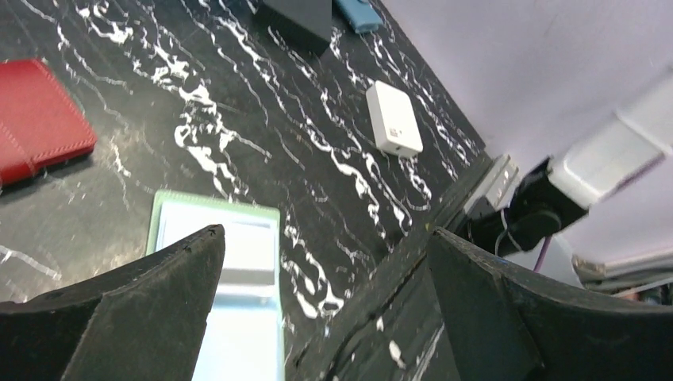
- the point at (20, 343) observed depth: 0.052 m.
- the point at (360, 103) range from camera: 0.476 m.
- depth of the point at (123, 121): 0.272 m.
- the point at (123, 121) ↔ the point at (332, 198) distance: 0.203 m.
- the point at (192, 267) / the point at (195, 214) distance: 0.159 m.
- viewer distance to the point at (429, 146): 0.538 m.
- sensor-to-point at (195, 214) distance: 0.264 m.
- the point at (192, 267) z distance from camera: 0.116 m.
